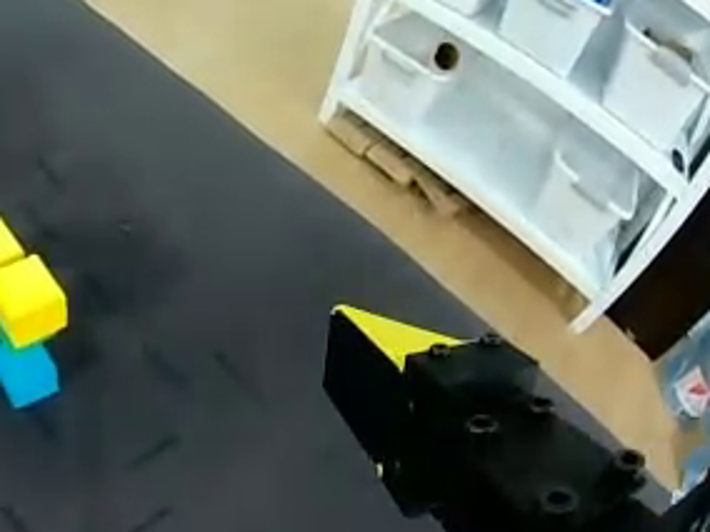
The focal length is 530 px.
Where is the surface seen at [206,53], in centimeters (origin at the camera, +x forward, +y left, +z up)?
(177.1, 52.9, 78.0)

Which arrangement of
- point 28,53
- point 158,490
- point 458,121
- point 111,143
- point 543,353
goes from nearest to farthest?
1. point 158,490
2. point 111,143
3. point 28,53
4. point 543,353
5. point 458,121

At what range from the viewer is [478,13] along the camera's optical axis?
4.390ft

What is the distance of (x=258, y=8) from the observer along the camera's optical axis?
2.107 meters

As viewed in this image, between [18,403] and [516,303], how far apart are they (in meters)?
1.426

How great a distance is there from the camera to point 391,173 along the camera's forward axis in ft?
5.425

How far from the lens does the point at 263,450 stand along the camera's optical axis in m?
0.309

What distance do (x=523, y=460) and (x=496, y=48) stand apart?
1.396 metres

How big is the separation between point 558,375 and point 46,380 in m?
1.395

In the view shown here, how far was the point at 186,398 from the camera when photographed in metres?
0.308

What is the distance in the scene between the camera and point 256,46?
1.898 meters

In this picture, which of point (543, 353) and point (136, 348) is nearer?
point (136, 348)

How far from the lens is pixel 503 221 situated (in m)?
1.547

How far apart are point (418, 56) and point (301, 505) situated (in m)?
1.419

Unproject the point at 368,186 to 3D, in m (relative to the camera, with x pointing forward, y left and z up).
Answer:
(1.609, -0.043, 0.238)

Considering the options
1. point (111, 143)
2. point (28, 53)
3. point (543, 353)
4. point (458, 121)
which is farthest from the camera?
point (458, 121)

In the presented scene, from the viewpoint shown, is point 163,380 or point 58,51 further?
point 58,51

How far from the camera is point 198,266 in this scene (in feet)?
1.205

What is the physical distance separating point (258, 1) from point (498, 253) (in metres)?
1.536

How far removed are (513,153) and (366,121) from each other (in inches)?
20.57

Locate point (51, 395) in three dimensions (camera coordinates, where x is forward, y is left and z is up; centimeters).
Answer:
(27.0, 16.8, -8.6)

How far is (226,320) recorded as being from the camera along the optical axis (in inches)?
13.82

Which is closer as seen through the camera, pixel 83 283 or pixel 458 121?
pixel 83 283
